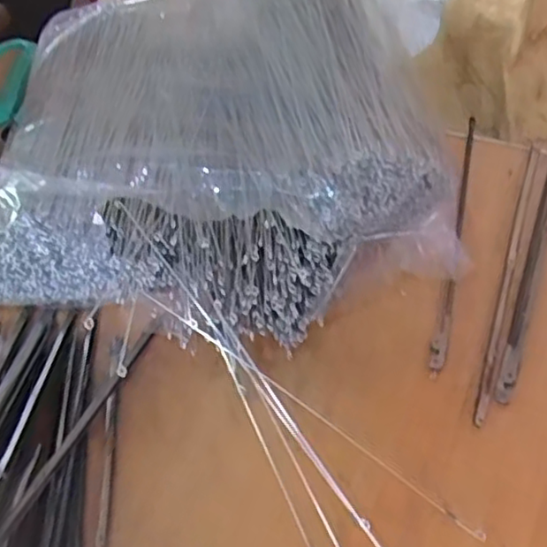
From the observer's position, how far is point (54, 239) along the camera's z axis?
28.2 cm

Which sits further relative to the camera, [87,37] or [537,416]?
[87,37]

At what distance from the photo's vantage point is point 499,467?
26.7cm

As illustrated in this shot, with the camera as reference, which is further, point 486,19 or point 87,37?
point 486,19

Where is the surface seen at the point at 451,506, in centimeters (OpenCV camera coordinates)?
(6.7, 8.8, 25.6)

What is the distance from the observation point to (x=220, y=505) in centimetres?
26.4

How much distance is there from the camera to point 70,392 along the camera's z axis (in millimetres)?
297

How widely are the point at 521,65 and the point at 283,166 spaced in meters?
0.181

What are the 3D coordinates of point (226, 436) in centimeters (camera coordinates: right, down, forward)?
(-2.0, 6.9, 28.2)

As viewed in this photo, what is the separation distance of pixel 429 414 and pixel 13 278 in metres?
0.191

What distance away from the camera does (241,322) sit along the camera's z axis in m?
0.283

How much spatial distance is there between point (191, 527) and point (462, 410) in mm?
120

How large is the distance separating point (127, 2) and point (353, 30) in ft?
0.430

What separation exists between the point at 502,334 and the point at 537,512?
2.99 inches

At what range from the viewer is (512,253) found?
328 mm

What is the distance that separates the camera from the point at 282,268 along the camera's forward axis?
285mm

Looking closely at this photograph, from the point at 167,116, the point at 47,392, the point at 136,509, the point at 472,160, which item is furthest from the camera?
the point at 472,160

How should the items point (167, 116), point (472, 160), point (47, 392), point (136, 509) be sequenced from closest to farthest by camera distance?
point (136, 509)
point (47, 392)
point (167, 116)
point (472, 160)

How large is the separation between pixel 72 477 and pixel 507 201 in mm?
248

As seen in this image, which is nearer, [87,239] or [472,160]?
[87,239]

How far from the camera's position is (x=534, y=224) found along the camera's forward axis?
0.338m

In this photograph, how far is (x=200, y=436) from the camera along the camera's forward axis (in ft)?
0.937

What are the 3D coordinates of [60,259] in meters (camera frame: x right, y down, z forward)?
(-0.092, -0.006, 0.286)
